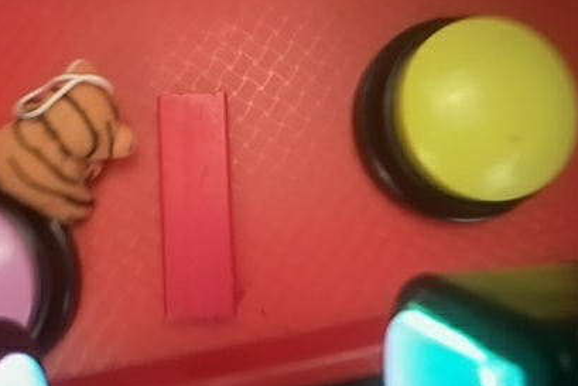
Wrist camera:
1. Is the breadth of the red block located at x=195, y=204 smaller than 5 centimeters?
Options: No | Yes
Yes
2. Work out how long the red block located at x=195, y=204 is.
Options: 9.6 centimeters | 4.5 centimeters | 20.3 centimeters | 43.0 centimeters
9.6 centimeters
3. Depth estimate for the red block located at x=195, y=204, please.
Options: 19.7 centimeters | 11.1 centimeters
19.7 centimeters
